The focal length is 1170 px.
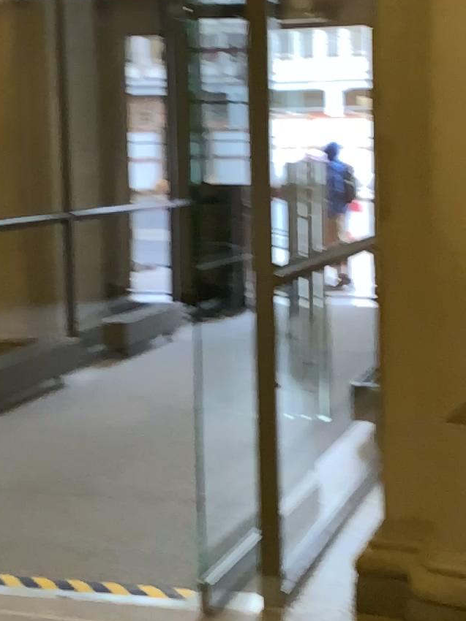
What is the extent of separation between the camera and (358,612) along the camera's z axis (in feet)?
13.0

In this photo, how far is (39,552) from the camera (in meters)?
4.65

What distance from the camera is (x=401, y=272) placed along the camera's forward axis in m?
3.87

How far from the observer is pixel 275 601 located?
393cm

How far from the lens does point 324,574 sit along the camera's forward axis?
14.0 feet

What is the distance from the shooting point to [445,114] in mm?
3596
